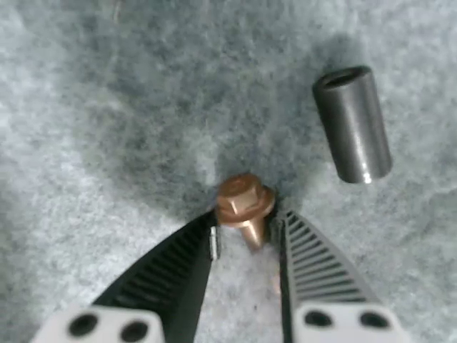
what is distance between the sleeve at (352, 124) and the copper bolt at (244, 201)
About 1.7 in, straight-line.
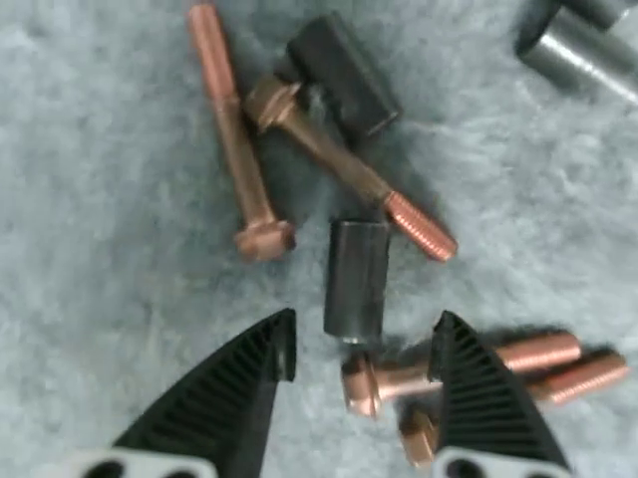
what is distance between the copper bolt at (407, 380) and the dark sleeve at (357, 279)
About 1.4 in, straight-line.
